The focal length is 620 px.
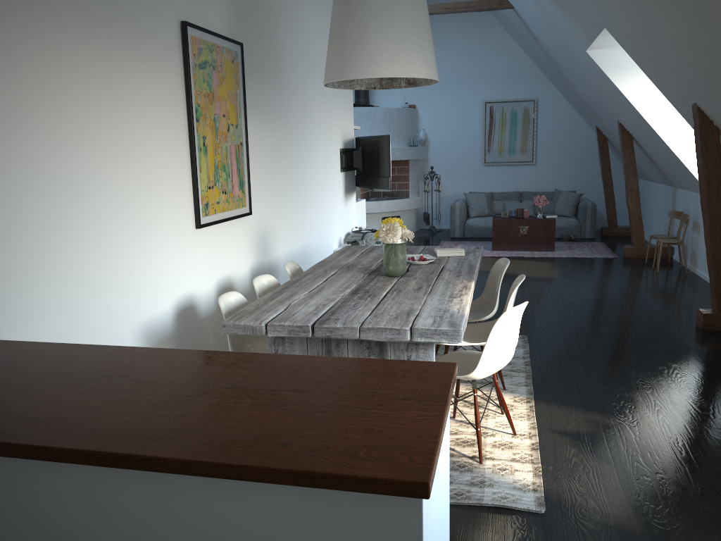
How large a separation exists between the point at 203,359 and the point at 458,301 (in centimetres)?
160

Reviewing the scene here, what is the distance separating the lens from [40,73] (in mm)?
2490

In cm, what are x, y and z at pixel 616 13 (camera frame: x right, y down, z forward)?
(206, -206, 502)

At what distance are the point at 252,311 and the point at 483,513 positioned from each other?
4.72ft

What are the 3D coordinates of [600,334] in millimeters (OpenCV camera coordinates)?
(2004, 537, 5204)

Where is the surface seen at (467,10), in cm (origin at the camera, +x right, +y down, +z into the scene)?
(153, -374, 897)

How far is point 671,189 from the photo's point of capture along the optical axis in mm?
8718

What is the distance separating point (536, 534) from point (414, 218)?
9.66m

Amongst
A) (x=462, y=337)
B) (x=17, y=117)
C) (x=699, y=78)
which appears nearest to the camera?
(x=17, y=117)

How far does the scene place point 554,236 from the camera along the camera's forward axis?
30.5 feet

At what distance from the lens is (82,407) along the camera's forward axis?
1.65 metres

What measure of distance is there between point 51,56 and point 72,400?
61.8 inches

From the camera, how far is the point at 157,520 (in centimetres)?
146

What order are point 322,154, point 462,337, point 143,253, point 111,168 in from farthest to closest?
point 322,154
point 143,253
point 111,168
point 462,337

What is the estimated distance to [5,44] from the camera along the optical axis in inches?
91.2

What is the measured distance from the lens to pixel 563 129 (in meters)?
11.5

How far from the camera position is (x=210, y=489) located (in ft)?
4.62

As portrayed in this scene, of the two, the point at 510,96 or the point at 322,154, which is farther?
the point at 510,96

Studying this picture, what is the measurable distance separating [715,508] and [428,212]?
985 centimetres

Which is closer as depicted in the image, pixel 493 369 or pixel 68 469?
pixel 68 469

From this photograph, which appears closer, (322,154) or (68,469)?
(68,469)

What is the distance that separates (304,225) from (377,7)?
8.70 ft

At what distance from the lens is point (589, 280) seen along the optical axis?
7.32m
